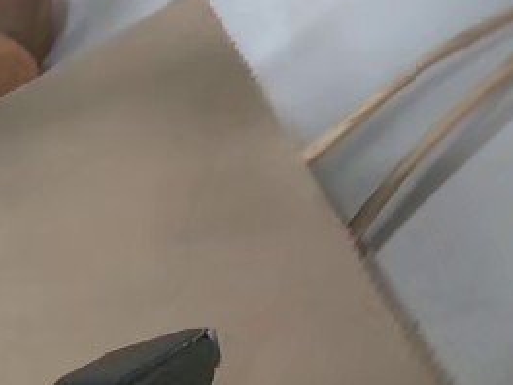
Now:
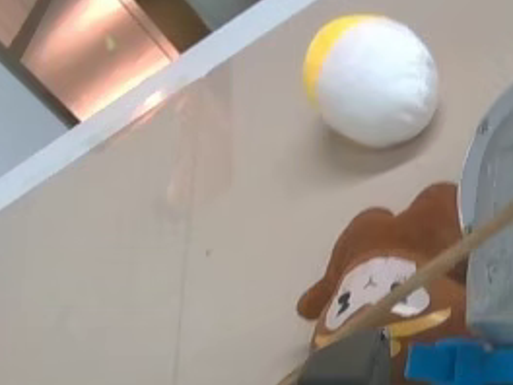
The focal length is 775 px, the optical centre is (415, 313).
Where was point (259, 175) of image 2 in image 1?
out of view
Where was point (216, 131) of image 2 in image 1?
out of view
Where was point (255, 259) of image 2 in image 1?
out of view
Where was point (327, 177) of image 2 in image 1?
out of view
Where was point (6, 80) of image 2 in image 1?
out of view
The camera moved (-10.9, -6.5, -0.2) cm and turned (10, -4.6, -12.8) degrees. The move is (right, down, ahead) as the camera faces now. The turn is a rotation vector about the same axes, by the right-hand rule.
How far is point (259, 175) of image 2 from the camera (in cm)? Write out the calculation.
Same point in image 1: out of view, so can't triangulate
Estimated depth ≈ 48.6 cm
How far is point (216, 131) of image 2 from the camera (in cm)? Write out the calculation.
Same point in image 1: out of view, so can't triangulate
Estimated depth ≈ 57.7 cm
